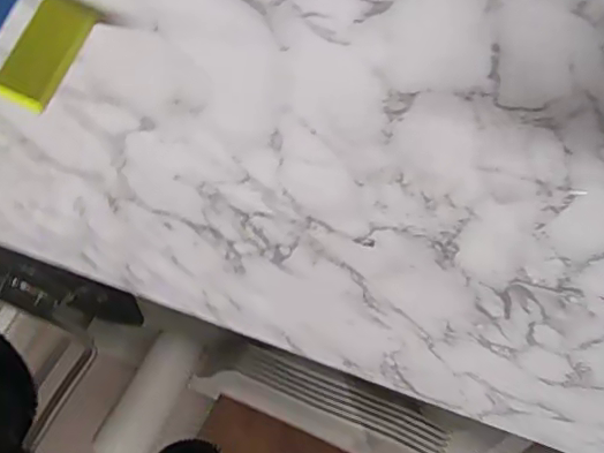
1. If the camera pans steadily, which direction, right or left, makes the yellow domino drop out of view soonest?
right
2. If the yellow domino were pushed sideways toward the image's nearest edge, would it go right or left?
left
